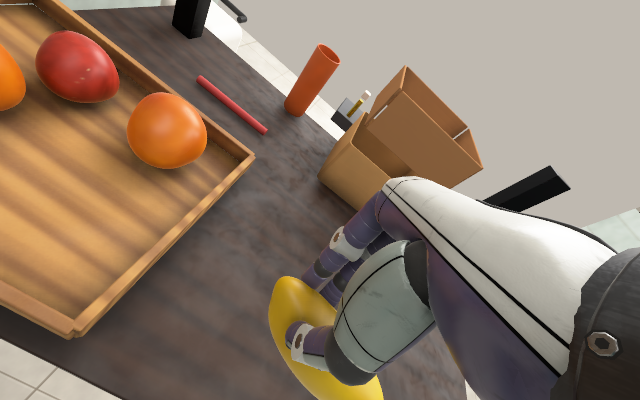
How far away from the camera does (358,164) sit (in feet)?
1.649

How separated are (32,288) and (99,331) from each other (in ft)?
0.218

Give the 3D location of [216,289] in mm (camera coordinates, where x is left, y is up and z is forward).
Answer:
(131, -113, 320)

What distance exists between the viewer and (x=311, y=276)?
0.160 m

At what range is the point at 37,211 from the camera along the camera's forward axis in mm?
240

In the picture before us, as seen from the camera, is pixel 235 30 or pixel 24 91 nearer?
pixel 24 91

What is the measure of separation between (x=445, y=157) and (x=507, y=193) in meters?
0.251

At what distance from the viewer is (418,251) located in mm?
79

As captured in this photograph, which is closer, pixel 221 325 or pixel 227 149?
pixel 221 325

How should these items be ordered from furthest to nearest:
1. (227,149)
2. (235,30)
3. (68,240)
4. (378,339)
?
1. (235,30)
2. (227,149)
3. (68,240)
4. (378,339)

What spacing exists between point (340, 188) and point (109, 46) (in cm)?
43.6

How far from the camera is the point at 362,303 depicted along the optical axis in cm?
8.3

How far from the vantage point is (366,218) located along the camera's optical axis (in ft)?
0.446

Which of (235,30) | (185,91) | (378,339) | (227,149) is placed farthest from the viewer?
(235,30)

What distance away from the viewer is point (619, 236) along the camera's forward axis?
2179mm

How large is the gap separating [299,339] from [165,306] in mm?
229

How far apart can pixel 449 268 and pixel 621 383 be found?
0.104ft

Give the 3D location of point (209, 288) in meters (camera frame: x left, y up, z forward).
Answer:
(0.138, -0.110, 0.316)

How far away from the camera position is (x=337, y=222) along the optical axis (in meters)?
0.517

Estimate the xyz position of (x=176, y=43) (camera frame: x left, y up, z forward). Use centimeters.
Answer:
(29.6, 32.3, 52.3)

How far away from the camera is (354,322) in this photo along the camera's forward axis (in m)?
0.085

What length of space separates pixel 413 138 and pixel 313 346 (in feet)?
1.319

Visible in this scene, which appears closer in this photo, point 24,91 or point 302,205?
point 24,91
